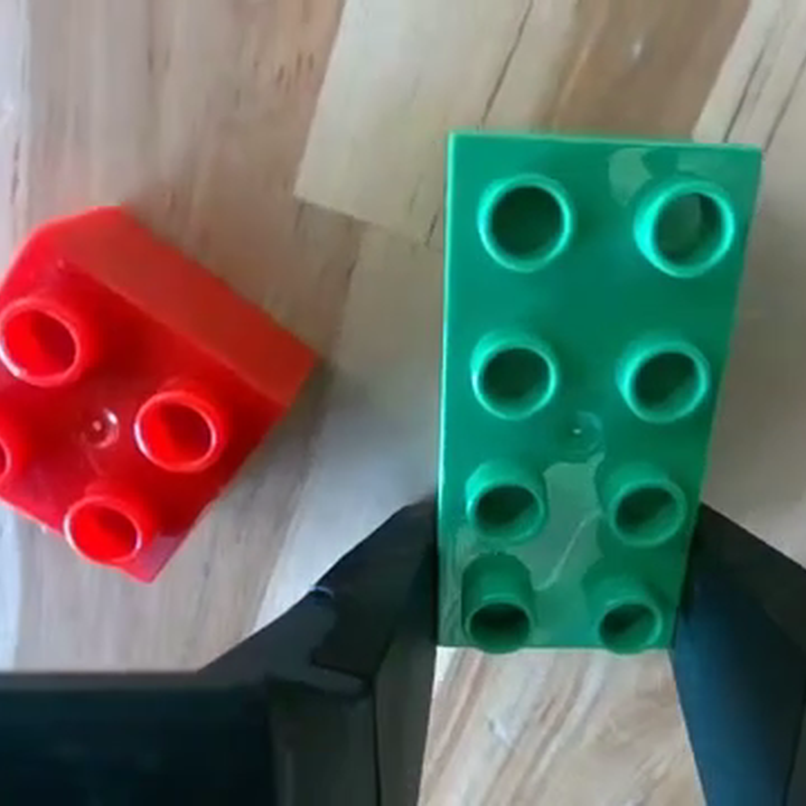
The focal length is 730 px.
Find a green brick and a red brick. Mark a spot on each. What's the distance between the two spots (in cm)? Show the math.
Green brick: pixel (589, 388), depth: about 7.9 cm
Red brick: pixel (106, 388), depth: about 7.9 cm
Difference across the image: about 5.3 cm
Depth difference = 7.9 - 7.9 = 0.0 cm
Distance = sqrt(difference across the image^2 + depth difference^2) = sqrt(5.3^2 + 0.0^2) = 5.3 cm
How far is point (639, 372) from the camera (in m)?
0.079
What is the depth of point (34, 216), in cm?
9.0
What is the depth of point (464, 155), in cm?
7.2
